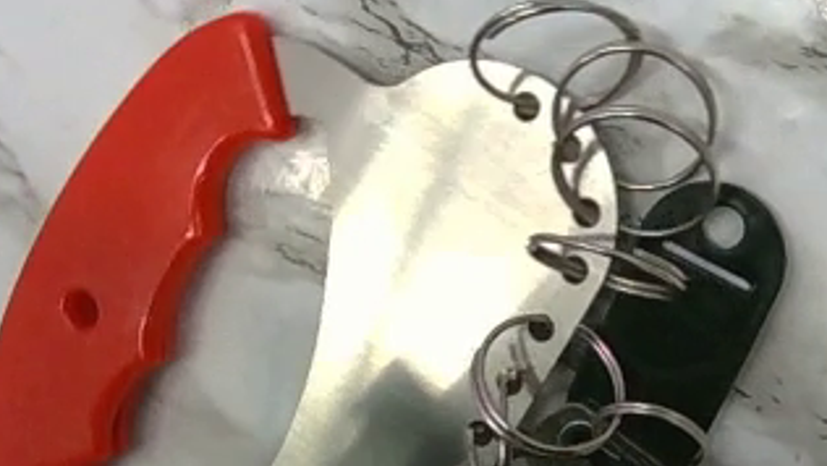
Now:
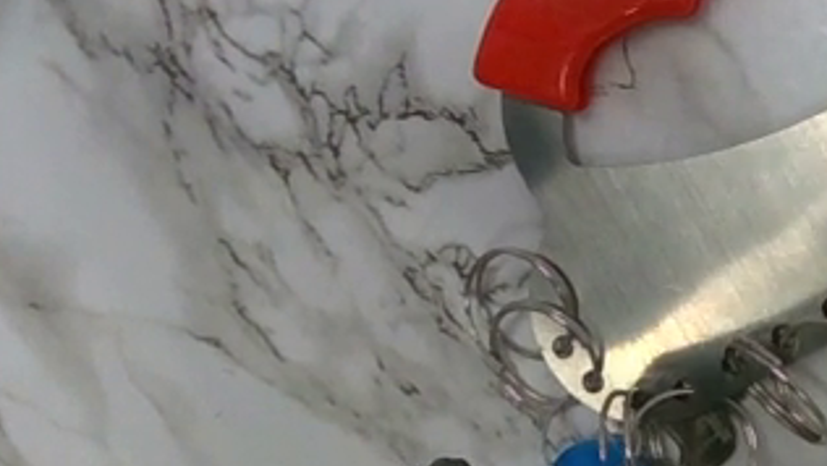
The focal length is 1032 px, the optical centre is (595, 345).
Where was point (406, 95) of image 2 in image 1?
out of view
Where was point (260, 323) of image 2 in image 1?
out of view
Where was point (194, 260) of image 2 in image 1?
out of view
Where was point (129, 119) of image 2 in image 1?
out of view
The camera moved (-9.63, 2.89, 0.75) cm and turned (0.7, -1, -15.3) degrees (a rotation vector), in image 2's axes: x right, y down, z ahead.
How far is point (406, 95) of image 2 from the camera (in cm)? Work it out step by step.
Match in image 1: out of view, so can't triangulate
Depth by eye ≈ 19.9 cm
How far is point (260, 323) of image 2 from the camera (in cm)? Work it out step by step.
Match in image 1: out of view, so can't triangulate
Depth by eye ≈ 22.1 cm
